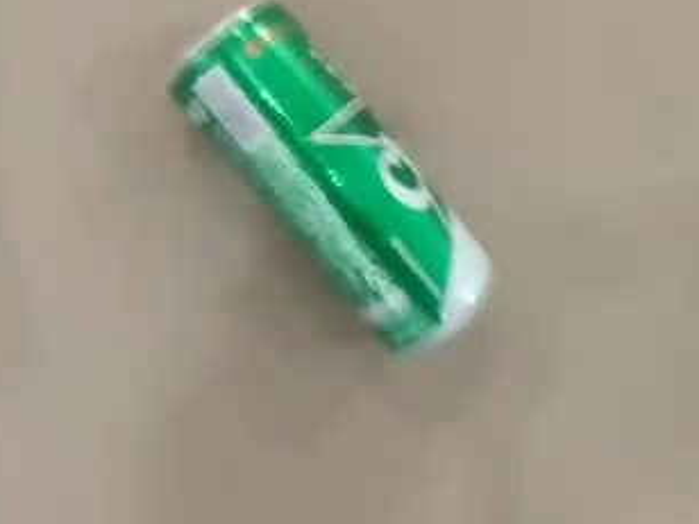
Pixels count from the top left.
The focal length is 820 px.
Prompt: Estimate the distance from the camera to the can at x=327, y=207. (in millimetres) A rough figure will do. Use a full sentence.
Response: The can at x=327, y=207 appears at a camera distance of 284 millimeters.

Prompt: What distance separates the spot at x=243, y=277 from the camera in millimetres? A rough figure will do. Tell me briefly.
Response: The spot at x=243, y=277 sits 332 millimeters from the camera.

Prompt: Checking: how far is the spot at x=600, y=252 from my camera right now in millimetres? A rough figure will do. Use a full sentence.
Response: The spot at x=600, y=252 has a depth from the camera of 346 millimeters.

Prompt: Depth estimate for the spot at x=604, y=482, please. (in millimetres) A rough figure will do. Use a full sentence.
Response: From where the picture was taken, the spot at x=604, y=482 is about 354 millimeters away.

Prompt: I want to know how far the spot at x=584, y=448 is from the camera. (in millimetres) A rough figure will do. Use a full sentence.
Response: From the look of it, the spot at x=584, y=448 is 352 millimeters from the camera.

Prompt: Estimate the camera's range to the spot at x=364, y=450. (in millimetres) A rough figure will do. Use a full sentence.
Response: The spot at x=364, y=450 appears at a camera distance of 342 millimeters.

Prompt: What's the depth to the spot at x=420, y=85 in millimetres? A rough figure will do. Use a full sentence.
Response: The image puts the spot at x=420, y=85 at a depth of 333 millimeters.

